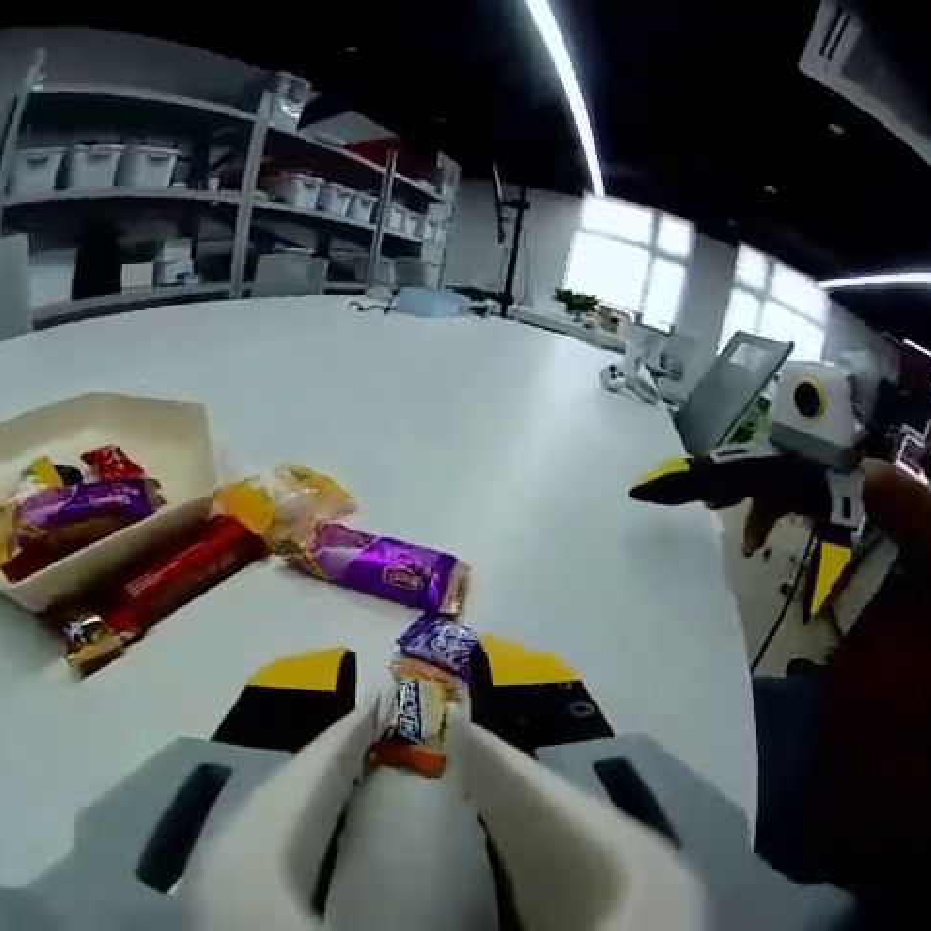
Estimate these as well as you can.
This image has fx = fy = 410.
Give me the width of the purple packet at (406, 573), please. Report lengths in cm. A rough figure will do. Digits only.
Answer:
3
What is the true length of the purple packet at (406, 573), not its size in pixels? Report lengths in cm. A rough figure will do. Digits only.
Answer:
8
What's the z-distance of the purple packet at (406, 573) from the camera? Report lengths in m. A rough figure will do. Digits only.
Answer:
0.18
